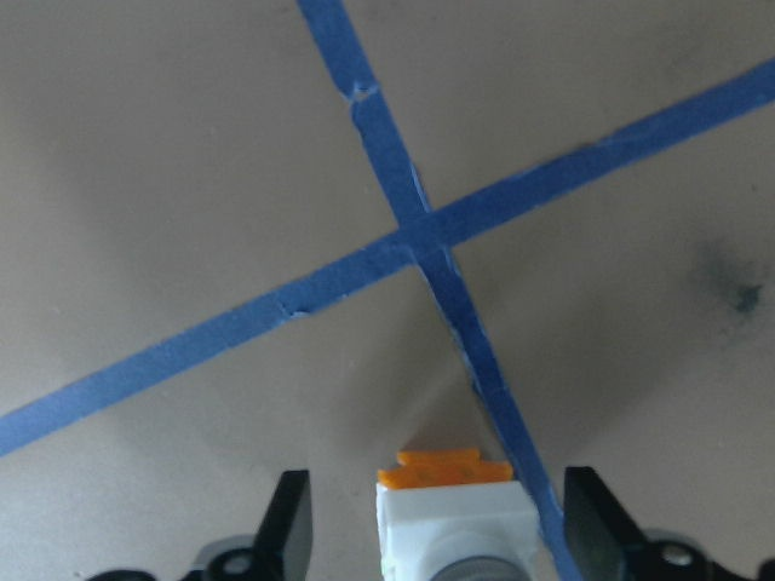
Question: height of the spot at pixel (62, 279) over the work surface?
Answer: 0 millimeters.

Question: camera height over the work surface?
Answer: 151 millimeters.

